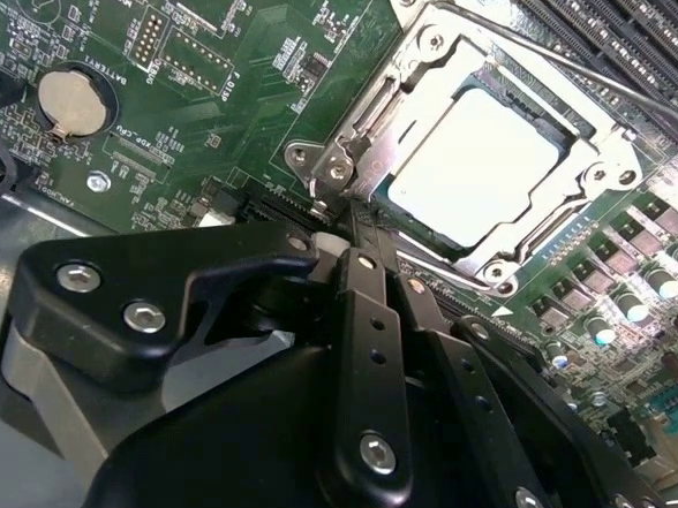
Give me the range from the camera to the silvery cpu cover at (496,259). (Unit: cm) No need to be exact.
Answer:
approximately 17 centimeters
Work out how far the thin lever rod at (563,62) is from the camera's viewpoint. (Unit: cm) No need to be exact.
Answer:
approximately 13 centimeters
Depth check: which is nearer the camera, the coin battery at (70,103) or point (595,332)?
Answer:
the coin battery at (70,103)
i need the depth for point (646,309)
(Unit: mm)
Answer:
approximately 173 millimeters
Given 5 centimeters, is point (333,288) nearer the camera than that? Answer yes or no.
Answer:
no
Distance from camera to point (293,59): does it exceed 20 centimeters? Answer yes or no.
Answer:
no
